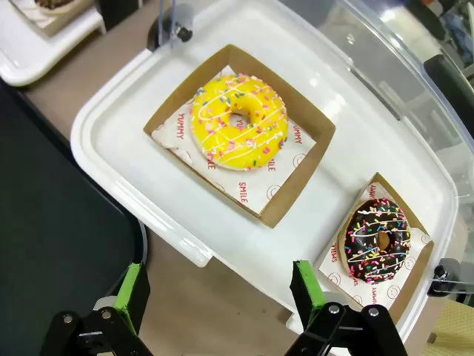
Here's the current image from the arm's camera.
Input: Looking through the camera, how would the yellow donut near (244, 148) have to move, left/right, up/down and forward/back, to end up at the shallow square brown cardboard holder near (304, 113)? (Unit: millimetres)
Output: 62 mm to the right, then 42 mm up, then 33 mm forward.
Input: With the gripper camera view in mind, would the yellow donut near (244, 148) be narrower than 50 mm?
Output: No.
